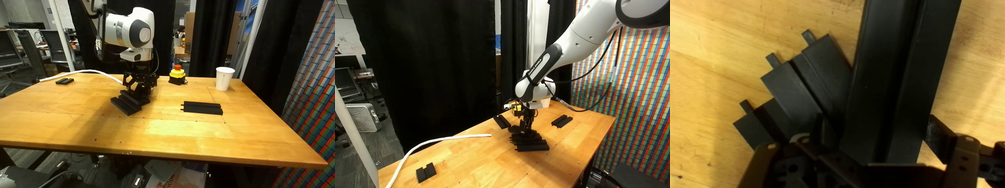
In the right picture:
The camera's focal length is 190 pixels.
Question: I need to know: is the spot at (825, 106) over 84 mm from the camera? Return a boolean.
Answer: True

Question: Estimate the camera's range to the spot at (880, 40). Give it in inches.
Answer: 5.5 in.

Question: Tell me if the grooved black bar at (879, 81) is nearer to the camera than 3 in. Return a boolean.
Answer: False

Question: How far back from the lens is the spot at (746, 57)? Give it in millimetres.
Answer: 176 mm.

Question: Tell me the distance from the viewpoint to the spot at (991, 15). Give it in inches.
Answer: 5.8 in.

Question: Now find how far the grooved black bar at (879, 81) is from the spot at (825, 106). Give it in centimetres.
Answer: 5.3 cm.

